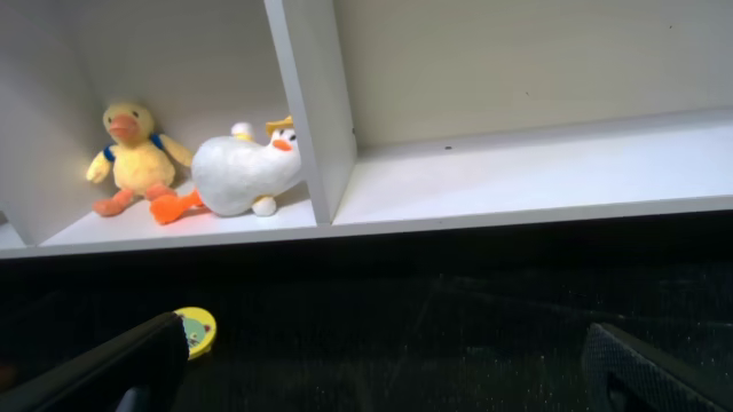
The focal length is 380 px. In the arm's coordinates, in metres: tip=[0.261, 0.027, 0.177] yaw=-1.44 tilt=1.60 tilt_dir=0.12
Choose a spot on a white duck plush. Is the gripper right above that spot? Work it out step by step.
White duck plush: at (245, 172)
Spot straight below the gripper: below the picture
Error right in the picture ≈ -0.121 m
Error up in the picture ≈ 0.244 m
Picture right, in the arm's axes = (cos(yaw), sin(yaw)) = (cos(-1.44), sin(-1.44)) = (0.130, -0.991)
Picture up, in the arm's axes = (-sin(yaw), cos(yaw)) = (0.991, 0.130)
Move = error right · picture right + error up · picture up = -0.121 · (0.130, -0.991) + 0.244 · (0.991, 0.130) = (0.226, 0.152) m
Target = tip + move = (0.261, 0.027) + (0.226, 0.152) = (0.487, 0.179) m
Length of the move = √(0.226² + 0.152²) = 0.272 m
Lined up (within 0.02 m)? 0.272 ≥ 0.02, so no
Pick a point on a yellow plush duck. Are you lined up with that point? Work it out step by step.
Yellow plush duck: at (143, 169)
Spot straight below the gripper: below the picture
Error right in the picture ≈ -0.267 m
Error up in the picture ≈ 0.321 m
Picture right, in the arm's axes = (cos(yaw), sin(yaw)) = (cos(-1.44), sin(-1.44)) = (0.130, -0.991)
Picture up, in the arm's axes = (-sin(yaw), cos(yaw)) = (0.991, 0.130)
Move = error right · picture right + error up · picture up = -0.267 · (0.130, -0.991) + 0.321 · (0.991, 0.130) = (0.283, 0.306) m
Target = tip + move = (0.261, 0.027) + (0.283, 0.306) = (0.544, 0.333) m
Length of the move = √(0.283² + 0.306²) = 0.417 m
Lined up (within 0.02 m)? 0.417 ≥ 0.02, so no
